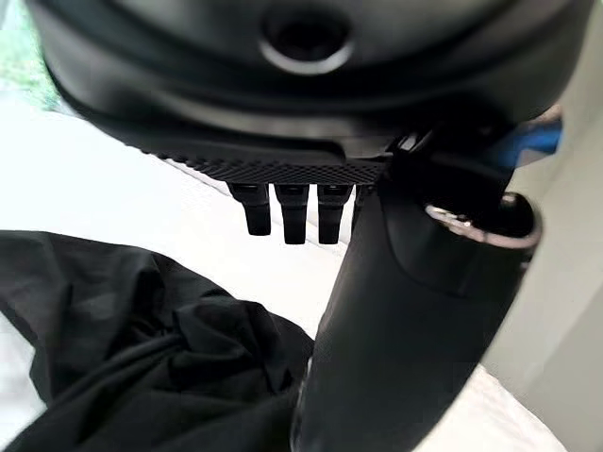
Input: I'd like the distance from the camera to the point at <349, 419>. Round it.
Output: The camera is 7cm from the point at <349, 419>.
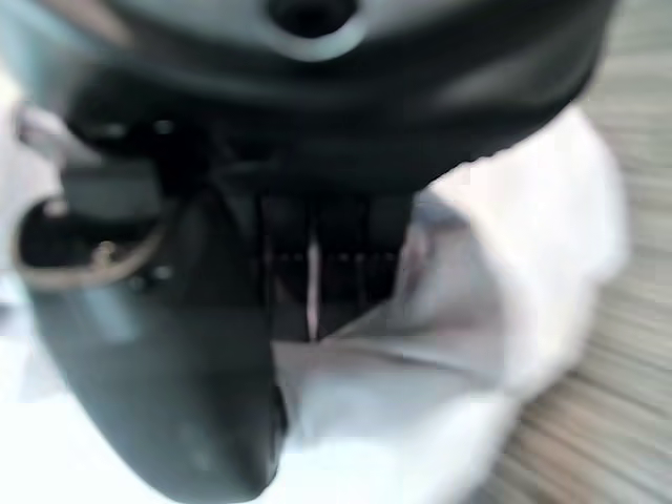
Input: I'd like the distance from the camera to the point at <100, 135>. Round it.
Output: The camera is 5cm from the point at <100, 135>.
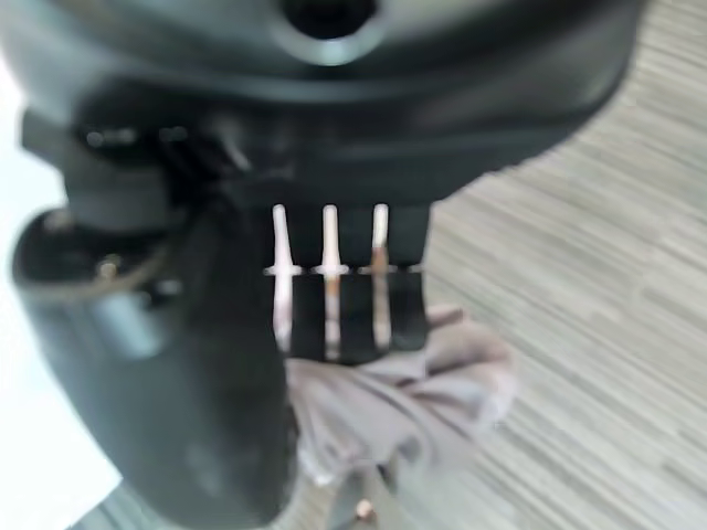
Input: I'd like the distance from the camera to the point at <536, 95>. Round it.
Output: The camera is 5cm from the point at <536, 95>.
